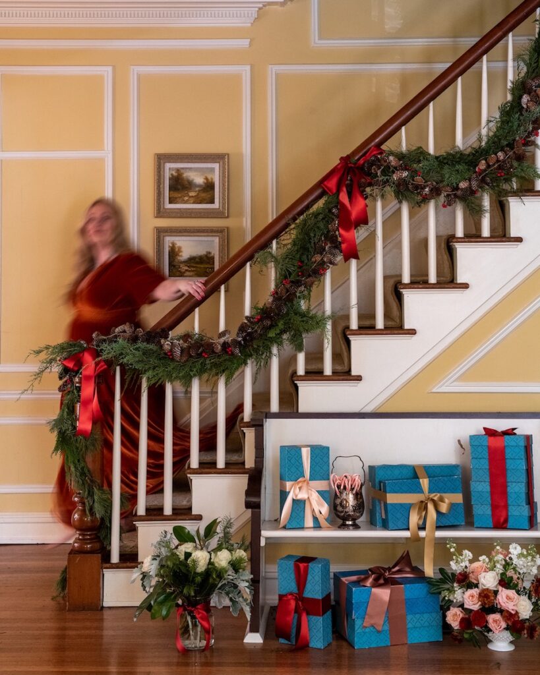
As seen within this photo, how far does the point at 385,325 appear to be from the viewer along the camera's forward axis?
11.3 feet

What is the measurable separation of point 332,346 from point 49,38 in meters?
2.68

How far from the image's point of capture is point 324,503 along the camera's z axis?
2.80 metres

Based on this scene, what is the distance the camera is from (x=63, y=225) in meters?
4.41

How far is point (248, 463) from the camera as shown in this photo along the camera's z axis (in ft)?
10.2

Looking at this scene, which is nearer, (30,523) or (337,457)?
(337,457)

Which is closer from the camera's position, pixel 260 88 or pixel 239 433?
pixel 239 433

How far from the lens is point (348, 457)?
9.92 ft

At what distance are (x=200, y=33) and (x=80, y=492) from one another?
2.98 m

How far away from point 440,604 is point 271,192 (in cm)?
266

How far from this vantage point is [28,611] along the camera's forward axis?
2947 millimetres

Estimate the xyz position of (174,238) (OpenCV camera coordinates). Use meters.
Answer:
(-0.60, -0.61, 4.37)

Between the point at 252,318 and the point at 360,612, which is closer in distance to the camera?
the point at 360,612

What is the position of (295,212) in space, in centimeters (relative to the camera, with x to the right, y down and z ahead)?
(11, -55, 309)

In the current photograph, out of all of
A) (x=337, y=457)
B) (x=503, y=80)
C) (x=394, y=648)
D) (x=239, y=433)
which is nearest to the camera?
(x=394, y=648)

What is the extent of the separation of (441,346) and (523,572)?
1002 millimetres

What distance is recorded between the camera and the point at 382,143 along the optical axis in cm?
317

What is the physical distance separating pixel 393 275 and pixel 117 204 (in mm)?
1839

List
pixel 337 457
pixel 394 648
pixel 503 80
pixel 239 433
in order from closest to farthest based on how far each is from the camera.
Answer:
pixel 394 648, pixel 337 457, pixel 239 433, pixel 503 80

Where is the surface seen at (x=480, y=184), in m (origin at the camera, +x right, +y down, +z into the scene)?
(0.92, -0.67, 3.06)

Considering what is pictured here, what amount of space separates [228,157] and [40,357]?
1.73m

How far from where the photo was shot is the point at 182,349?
10.0ft

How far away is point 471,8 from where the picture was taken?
173 inches
